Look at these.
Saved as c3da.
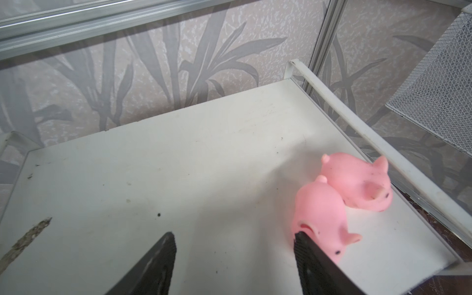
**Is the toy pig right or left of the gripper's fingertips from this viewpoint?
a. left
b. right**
b.

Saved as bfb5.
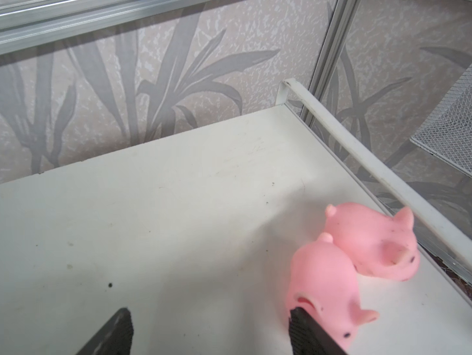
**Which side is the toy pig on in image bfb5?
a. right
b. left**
a.

